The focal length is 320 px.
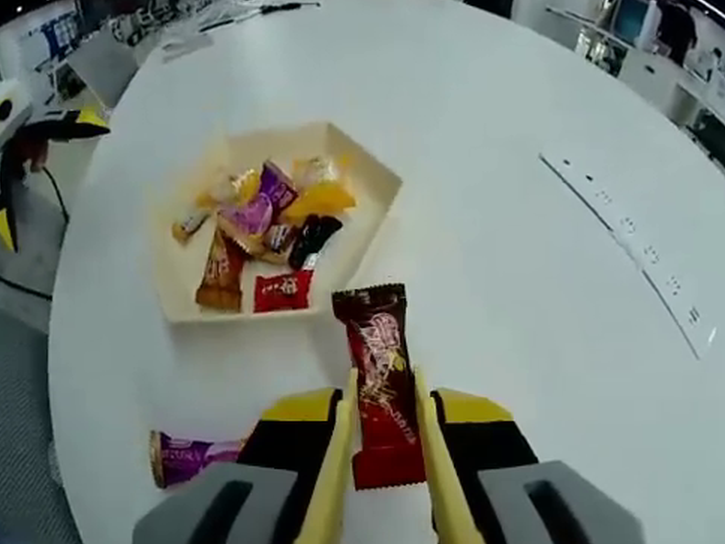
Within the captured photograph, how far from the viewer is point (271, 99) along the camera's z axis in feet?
1.26

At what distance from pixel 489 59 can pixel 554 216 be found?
0.43 metres

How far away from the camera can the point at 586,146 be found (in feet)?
1.07

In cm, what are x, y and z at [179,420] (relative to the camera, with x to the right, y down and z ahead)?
(-12.8, 10.2, 17.4)

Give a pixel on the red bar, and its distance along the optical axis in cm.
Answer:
(382, 396), 13.1 cm

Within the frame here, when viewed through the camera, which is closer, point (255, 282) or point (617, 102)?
point (255, 282)

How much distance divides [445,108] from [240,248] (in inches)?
12.05

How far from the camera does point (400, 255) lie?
0.786 feet

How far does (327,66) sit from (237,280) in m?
0.41

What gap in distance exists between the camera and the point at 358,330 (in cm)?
15.0

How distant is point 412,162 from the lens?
0.30m

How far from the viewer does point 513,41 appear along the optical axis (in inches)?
22.83

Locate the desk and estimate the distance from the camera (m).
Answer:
(544, 269), 0.228 m

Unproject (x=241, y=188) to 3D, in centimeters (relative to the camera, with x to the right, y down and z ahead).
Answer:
(-10.4, -7.0, 24.9)

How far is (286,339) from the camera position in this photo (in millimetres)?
207

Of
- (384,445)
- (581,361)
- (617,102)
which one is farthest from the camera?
(617,102)

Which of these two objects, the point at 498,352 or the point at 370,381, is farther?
the point at 498,352

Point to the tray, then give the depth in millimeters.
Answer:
(364, 156), 255 millimeters

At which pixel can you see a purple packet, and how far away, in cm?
(189, 457), 14.8 cm

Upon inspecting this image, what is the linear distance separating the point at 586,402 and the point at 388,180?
227mm

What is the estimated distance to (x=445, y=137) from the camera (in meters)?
0.32
